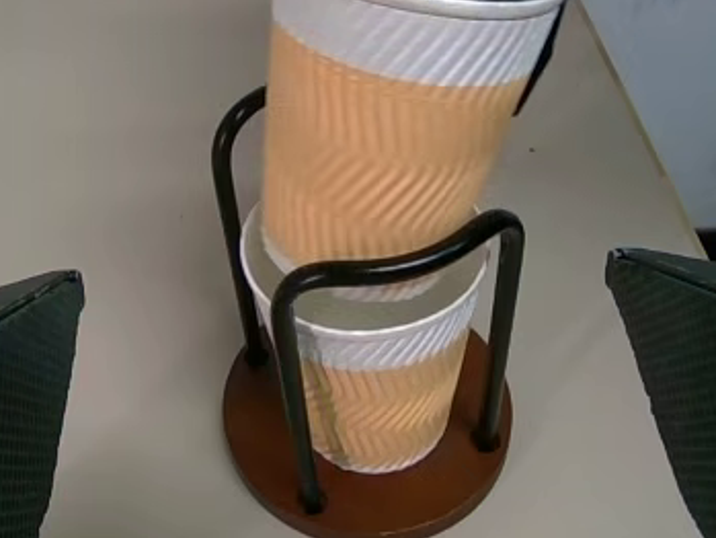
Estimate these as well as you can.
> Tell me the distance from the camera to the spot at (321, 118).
That's 7.5 inches.
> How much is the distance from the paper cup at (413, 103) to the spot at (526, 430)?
Close to 6.1 inches.
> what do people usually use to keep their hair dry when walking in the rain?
an umbrella or a hood
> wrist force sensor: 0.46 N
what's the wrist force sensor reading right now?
it's reading 0.46 N.
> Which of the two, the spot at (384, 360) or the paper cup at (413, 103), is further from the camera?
Probably the spot at (384, 360).
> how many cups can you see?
there are two cups.
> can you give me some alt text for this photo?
one tan and white paper cup tilted above another in a holder with black rails, with dark gripper fingers at either side.
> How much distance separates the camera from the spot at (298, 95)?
The depth is 7.6 inches.
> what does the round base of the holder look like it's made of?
it looks like it's made of reddish-brown wood.
